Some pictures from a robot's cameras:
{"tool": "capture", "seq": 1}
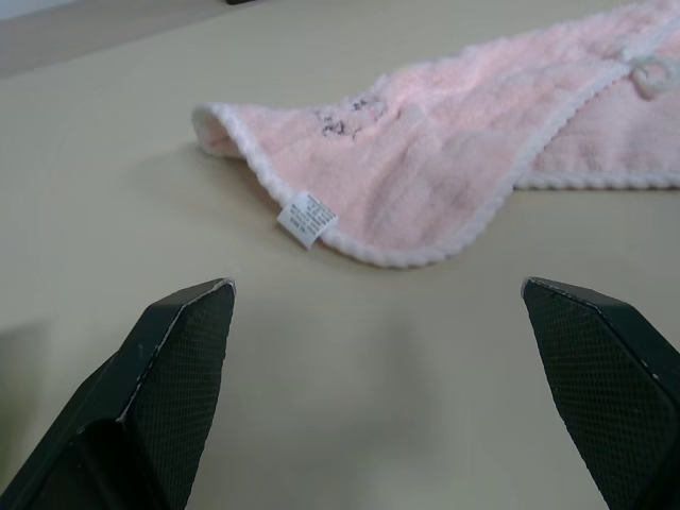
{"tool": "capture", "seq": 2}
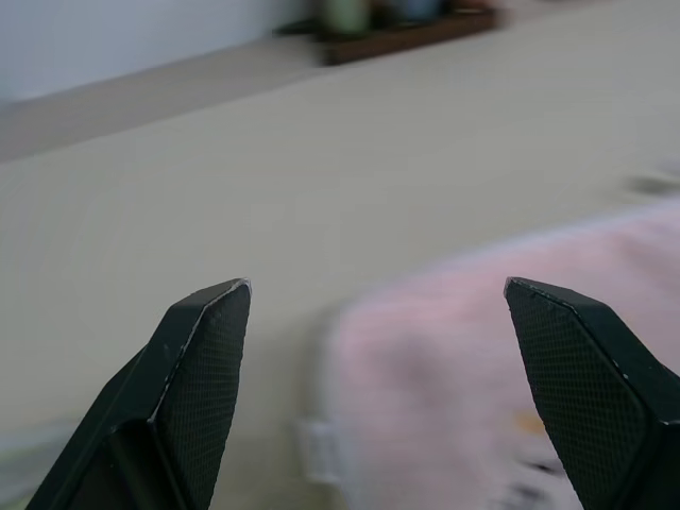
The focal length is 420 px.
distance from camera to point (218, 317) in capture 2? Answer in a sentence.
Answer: The depth is 80 mm.
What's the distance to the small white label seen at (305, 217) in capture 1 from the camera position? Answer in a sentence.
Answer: I'd estimate 215 mm.
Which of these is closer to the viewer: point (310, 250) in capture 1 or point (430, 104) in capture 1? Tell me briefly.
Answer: Looks like point (310, 250) in capture 1.
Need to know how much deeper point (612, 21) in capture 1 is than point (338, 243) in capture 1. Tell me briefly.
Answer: Just about 122 mm.
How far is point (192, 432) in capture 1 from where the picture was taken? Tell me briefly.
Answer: Looks like 73 mm.
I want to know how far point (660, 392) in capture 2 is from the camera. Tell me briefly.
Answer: Depth: 60 mm.
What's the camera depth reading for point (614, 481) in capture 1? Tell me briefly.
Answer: 68 mm, roughly.
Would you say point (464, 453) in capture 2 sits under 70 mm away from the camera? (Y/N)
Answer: N
